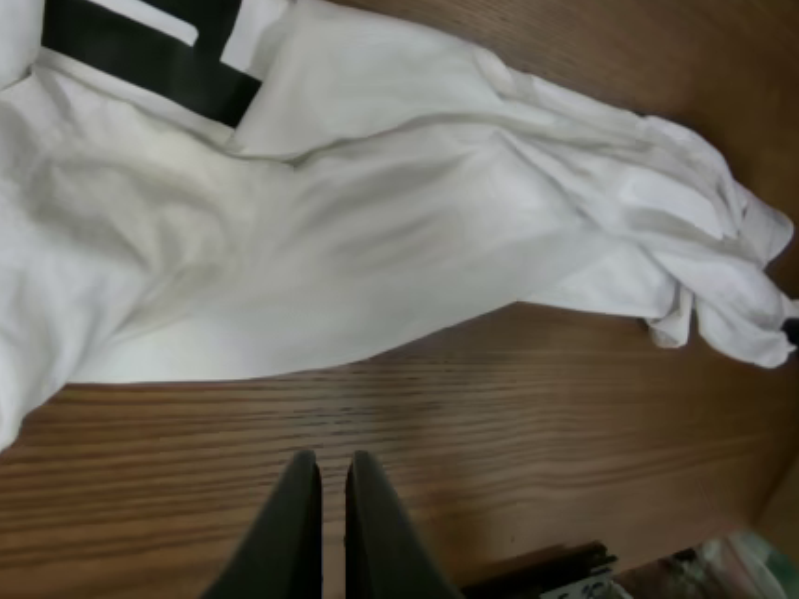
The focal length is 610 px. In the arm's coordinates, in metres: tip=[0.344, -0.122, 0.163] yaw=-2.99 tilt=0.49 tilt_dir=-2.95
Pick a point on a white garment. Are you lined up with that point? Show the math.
White garment: at (84, 252)
Where the gripper would land: (146, 207)
Error right in the picture ≈ -0.023 m
Error up in the picture ≈ -0.006 m
Picture right, in the arm's axes = (cos(yaw), sin(yaw)) = (cos(-2.99), sin(-2.99)) = (-0.989, -0.151)
Picture up, in the arm's axes = (-sin(yaw), cos(yaw)) = (0.151, -0.989)
Move = error right · picture right + error up · picture up = -0.023 · (-0.989, -0.151) + (-0.006) · (0.151, -0.989) = (0.022, 0.009) m
Goal = tip + move = (0.344, -0.122) + (0.022, 0.009) = (0.366, -0.113) m
Distance to move = √(0.022² + 0.009²) = 0.024 m
Lined up (within 0.02 m)? 0.024 ≥ 0.02, so no
